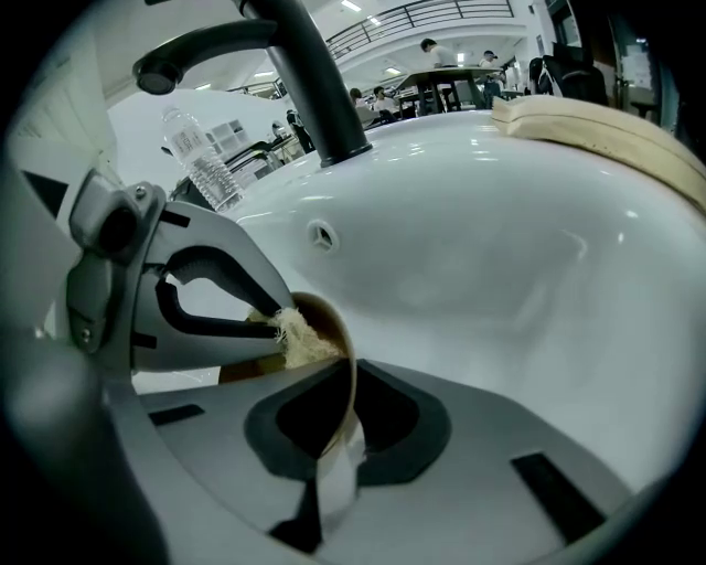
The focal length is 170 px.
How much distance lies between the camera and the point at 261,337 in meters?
0.097

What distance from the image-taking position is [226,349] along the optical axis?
3.19 inches

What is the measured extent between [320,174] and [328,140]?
27 millimetres

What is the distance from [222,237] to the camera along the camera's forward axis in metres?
0.078

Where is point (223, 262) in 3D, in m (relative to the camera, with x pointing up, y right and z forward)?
(0.009, -0.077, 0.084)

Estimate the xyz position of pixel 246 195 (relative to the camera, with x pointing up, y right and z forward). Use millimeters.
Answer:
(143, -187, 245)

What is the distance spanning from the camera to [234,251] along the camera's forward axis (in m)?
0.084

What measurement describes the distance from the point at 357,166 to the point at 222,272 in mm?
109

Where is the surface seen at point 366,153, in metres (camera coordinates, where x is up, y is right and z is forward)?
(0.085, 0.009, 0.098)

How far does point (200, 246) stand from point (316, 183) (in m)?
0.084

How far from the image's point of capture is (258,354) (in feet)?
0.303

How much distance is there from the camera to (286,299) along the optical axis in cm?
11.4

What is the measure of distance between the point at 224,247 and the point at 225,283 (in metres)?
0.031

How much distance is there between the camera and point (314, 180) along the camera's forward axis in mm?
110

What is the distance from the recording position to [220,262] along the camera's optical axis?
84 mm

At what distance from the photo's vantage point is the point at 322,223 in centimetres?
10.4
